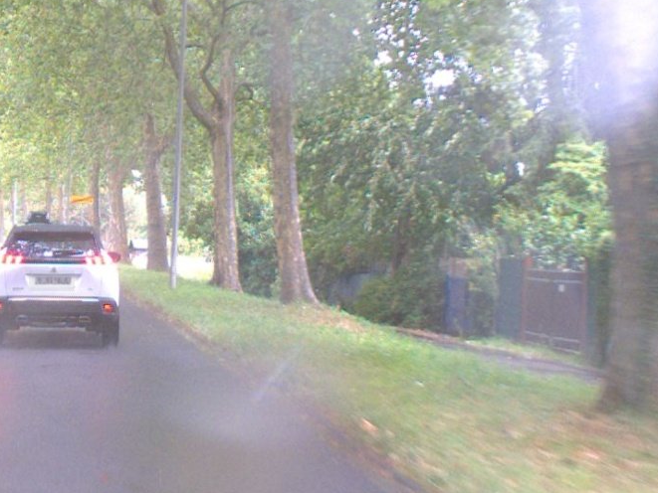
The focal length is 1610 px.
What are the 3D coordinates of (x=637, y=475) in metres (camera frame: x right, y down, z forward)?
(1.79, 1.28, 9.76)

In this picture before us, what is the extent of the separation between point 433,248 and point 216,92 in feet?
23.2

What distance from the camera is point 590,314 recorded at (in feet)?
112

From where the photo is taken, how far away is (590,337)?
34029 mm

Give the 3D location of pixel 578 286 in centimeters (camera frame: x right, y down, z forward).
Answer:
(522, 81, 3491)

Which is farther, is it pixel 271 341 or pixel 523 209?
pixel 523 209

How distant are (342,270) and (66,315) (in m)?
35.9

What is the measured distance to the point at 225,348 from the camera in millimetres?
20139

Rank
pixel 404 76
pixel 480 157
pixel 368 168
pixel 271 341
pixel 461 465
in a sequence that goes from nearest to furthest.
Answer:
pixel 461 465 < pixel 271 341 < pixel 404 76 < pixel 368 168 < pixel 480 157

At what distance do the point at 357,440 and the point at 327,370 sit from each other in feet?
14.3

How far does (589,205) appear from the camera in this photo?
39683 millimetres

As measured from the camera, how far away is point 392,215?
4294cm

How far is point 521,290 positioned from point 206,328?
16.1 metres

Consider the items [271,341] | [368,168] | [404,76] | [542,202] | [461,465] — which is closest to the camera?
[461,465]

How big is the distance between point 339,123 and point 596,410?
30.3 m

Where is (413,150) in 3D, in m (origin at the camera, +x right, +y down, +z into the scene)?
(2.18, -2.39, 42.62)

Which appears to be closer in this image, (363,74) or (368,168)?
(363,74)

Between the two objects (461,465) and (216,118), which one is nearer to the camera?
(461,465)

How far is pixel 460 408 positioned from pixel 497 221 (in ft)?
101

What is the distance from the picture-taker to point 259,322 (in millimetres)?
23235

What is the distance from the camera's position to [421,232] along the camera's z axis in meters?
45.2

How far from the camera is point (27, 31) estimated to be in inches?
2049

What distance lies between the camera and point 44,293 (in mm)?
19870
